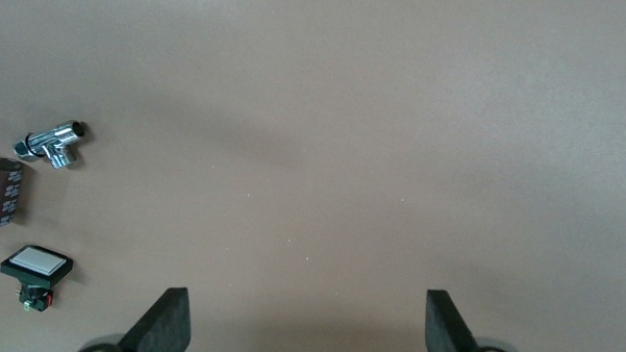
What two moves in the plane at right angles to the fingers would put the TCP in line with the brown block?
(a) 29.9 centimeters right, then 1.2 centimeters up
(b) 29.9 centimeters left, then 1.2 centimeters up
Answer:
b
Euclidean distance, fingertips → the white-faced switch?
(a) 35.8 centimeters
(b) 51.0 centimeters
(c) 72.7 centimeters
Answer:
a
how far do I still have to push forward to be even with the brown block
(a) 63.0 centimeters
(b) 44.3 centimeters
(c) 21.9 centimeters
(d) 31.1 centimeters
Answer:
c
